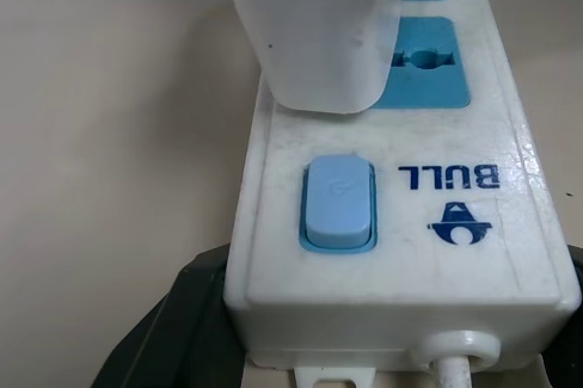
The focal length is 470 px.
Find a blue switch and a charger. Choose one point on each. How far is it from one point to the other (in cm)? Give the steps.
Blue switch: at (341, 203), depth ≈ 8.1 cm
Charger: at (311, 18), depth ≈ 7.2 cm
Difference in the image plane ≈ 2.9 cm
Depth difference = 8.1 - 7.2 = 0.9 cm
Distance = sqrt(difference in the image plane^2 + depth difference^2) = sqrt(2.9^2 + 0.9^2) = 3.0 cm
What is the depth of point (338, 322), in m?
0.079
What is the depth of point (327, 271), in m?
0.077
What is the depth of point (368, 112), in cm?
9.4
